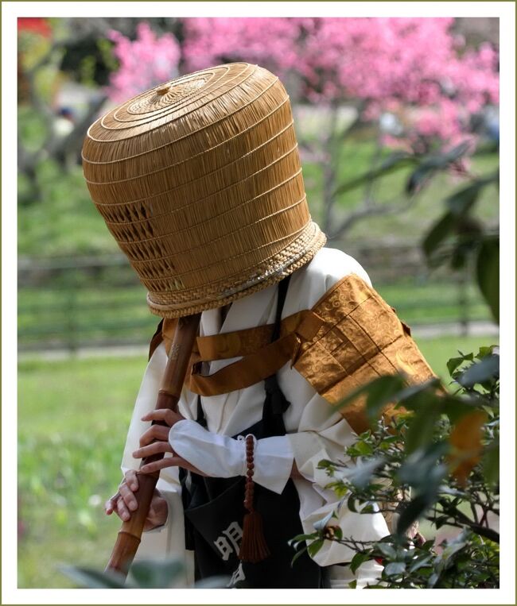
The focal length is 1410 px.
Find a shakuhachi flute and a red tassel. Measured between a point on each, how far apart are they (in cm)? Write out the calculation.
Shakuhachi flute: pixel (151, 480), depth ≈ 239.0 cm
Red tassel: pixel (251, 519), depth ≈ 237.5 cm
Gap across the image ≈ 18.1 cm
Depth gap = 239.0 - 237.5 = 1.5 cm
Total distance = sqrt(gap across the image^2 + depth gap^2) = sqrt(18.1^2 + 1.5^2) = 18.2 cm
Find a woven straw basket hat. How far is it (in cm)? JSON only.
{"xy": [204, 187], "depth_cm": 226.6}
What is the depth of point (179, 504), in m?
2.526
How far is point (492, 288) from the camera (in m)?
1.545
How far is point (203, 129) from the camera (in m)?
2.243
